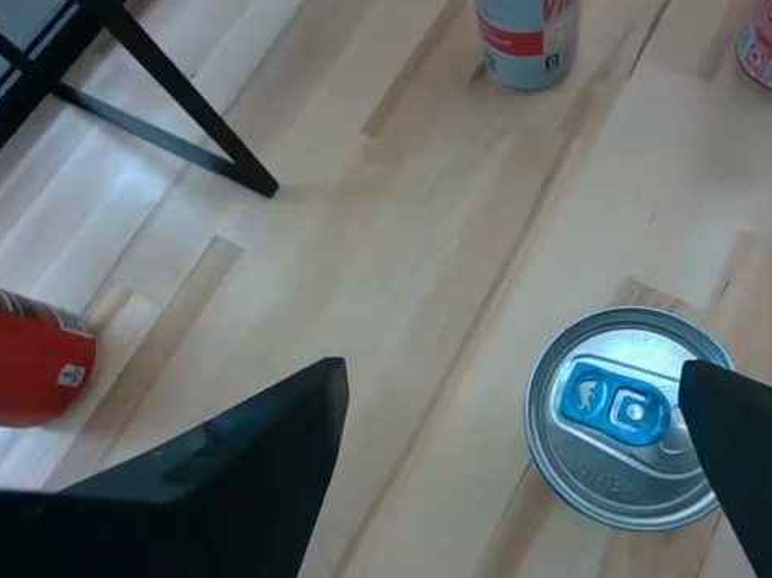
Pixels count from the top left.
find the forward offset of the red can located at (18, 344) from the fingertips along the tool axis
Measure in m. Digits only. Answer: 0.128
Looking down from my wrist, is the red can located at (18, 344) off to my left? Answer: Yes.
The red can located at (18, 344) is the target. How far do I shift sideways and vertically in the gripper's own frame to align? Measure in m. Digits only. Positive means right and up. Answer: (-0.225, -0.054)
